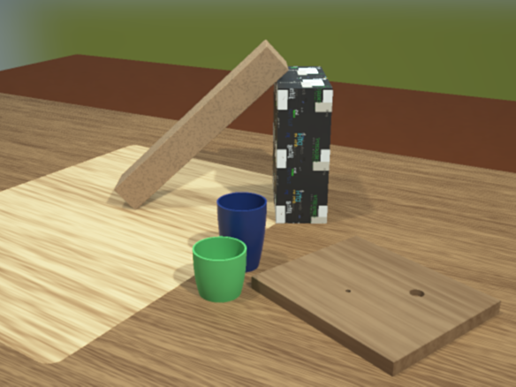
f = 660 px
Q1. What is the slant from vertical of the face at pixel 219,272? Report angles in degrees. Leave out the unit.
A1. 2

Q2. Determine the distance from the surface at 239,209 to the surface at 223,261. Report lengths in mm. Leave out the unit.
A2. 95

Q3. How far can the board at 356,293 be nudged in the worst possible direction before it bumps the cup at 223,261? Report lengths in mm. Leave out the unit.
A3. 7

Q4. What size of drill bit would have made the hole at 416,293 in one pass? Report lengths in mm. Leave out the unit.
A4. 12

